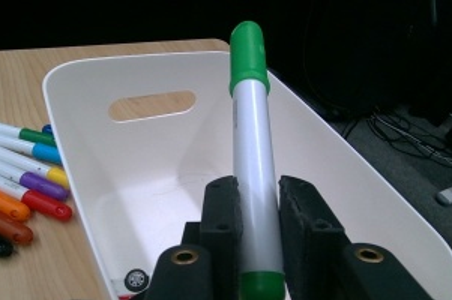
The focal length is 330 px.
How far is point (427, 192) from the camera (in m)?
1.582
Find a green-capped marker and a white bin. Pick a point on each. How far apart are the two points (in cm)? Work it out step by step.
Green-capped marker: at (254, 171), depth ≈ 10.7 cm
White bin: at (78, 135), depth ≈ 26.9 cm
Difference across the image ≈ 13.8 cm
Depth difference = 26.9 - 10.7 = 16.2 cm
Straight-line distance = √(difference across the image² + depth difference²) = √(13.8² + 16.2²) = 21.3 cm
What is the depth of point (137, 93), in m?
0.276
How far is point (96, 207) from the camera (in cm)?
32.1
